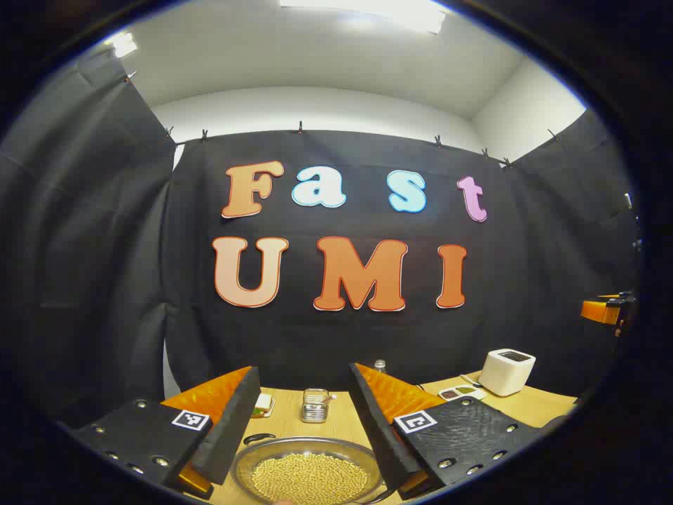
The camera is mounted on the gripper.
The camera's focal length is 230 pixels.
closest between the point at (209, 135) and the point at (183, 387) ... the point at (183, 387)
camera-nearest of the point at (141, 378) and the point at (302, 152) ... the point at (141, 378)
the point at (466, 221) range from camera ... 97.3 centimeters
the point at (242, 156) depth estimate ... 97.5 centimeters
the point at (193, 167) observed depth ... 92.7 centimeters
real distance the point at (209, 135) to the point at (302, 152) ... 65.6 centimeters
